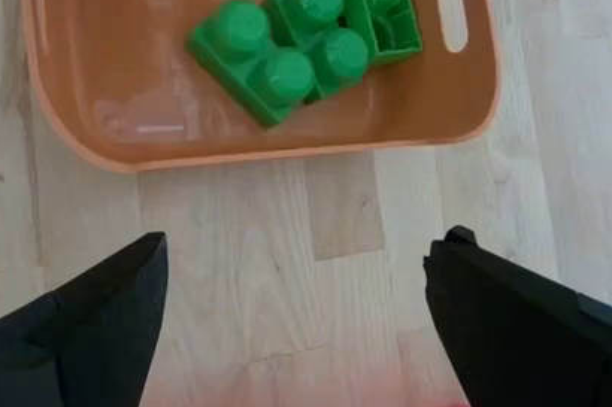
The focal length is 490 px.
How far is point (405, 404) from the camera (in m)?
0.276
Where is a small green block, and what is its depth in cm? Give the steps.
Location: (261, 70)
Edge pixels: (211, 17), (297, 103)
Span in the image = sqrt((297 - 211)^2 + (103 - 17)^2) = 122 px
True span: about 5.9 cm
Distance from the camera = focal length * true span / span in the image = 490 * 5.9 / 122 = 23.7 cm
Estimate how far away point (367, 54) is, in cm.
24.5
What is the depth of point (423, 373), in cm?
28.3
